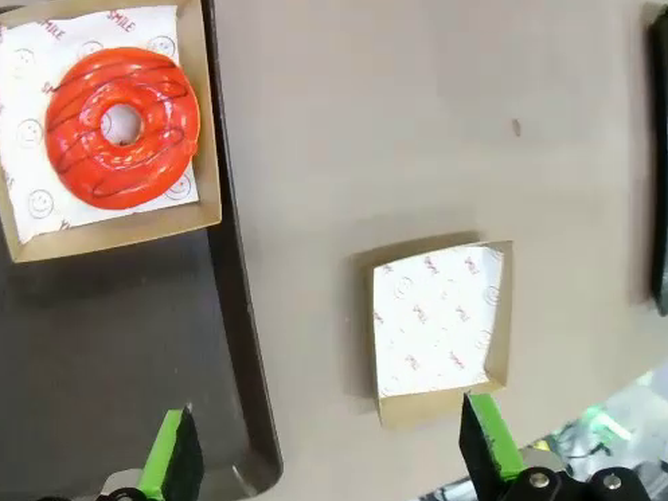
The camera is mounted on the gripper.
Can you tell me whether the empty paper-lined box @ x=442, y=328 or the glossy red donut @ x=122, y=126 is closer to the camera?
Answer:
Of the empty paper-lined box @ x=442, y=328 and the glossy red donut @ x=122, y=126, the lower depth value goes to the glossy red donut.
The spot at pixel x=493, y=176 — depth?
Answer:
In this image, the depth of the spot at pixel x=493, y=176 is roughly 15.9 inches.
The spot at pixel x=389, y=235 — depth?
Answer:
The range from the camera to the spot at pixel x=389, y=235 is 14.8 inches.
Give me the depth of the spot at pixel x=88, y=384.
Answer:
The spot at pixel x=88, y=384 is at a depth of 12.0 inches.
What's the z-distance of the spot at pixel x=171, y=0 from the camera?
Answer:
Seen from the camera, the spot at pixel x=171, y=0 lies at a depth of 10.0 inches.
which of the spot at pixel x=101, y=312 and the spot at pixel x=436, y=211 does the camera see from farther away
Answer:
Of the spot at pixel x=101, y=312 and the spot at pixel x=436, y=211, the more remote from the camera is the spot at pixel x=436, y=211.
